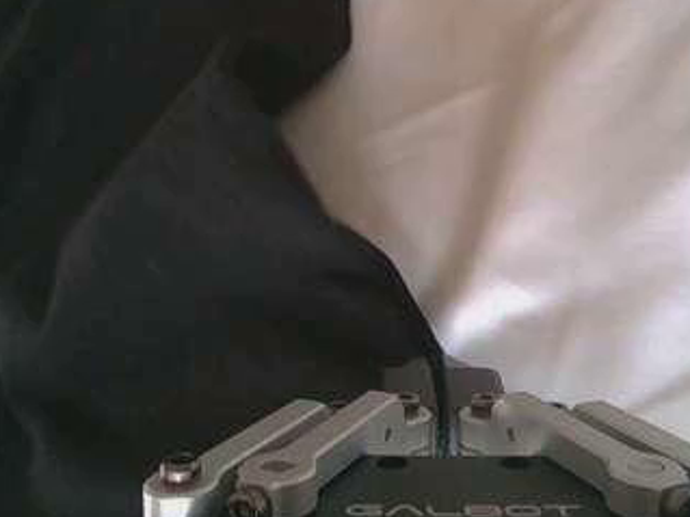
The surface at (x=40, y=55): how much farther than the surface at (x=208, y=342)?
About 0.143 m.
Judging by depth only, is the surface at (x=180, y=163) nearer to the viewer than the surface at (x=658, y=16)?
Nope.
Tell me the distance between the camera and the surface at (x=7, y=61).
About 0.419 m.
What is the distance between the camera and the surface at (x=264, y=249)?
About 0.266 m.
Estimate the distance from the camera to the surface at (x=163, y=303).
About 0.279 m.
